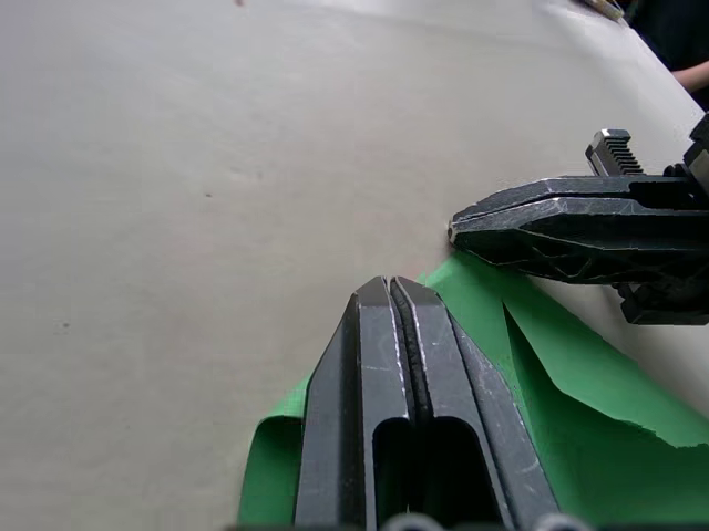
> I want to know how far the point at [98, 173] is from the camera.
About 100 millimeters.
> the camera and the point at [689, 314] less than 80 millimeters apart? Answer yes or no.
No.
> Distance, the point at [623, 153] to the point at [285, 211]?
About 130 millimeters.
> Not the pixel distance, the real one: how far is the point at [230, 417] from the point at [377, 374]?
About 36 millimeters.
